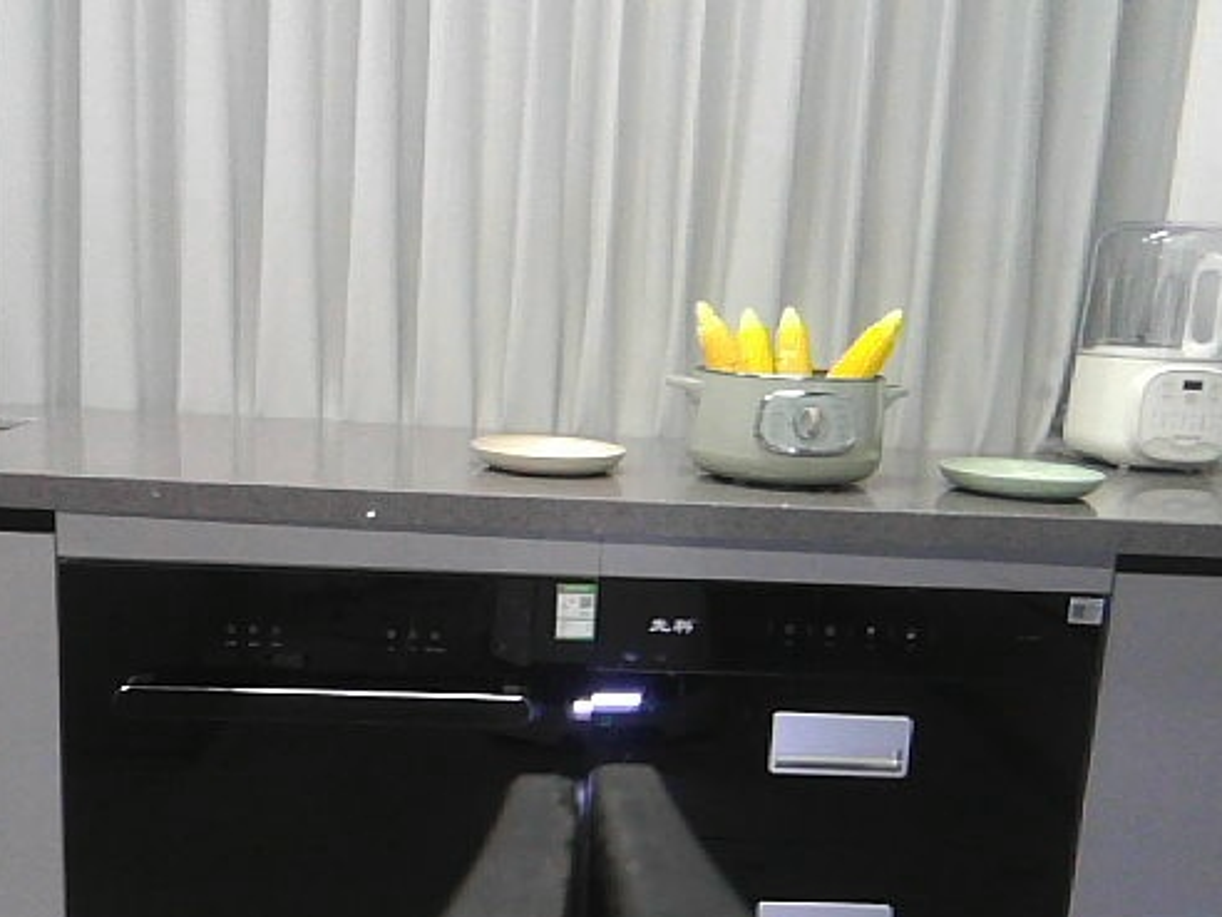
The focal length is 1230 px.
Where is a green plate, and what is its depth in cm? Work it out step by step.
Position in the image: (1022, 478)
Edge pixels: (945, 479), (1106, 479)
Apparent size = 1106 - 945 = 161 px
Real size ≈ 18.6 cm
Distance = focal length × real size / apparent size = 1230 × 18.6 / 161 = 142.1 cm
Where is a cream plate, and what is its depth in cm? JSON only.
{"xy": [547, 456], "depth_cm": 156.2}
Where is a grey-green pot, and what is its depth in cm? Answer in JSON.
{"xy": [783, 431], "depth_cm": 142.2}
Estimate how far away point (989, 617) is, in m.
1.403
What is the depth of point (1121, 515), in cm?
140.4
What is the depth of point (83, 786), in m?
1.365
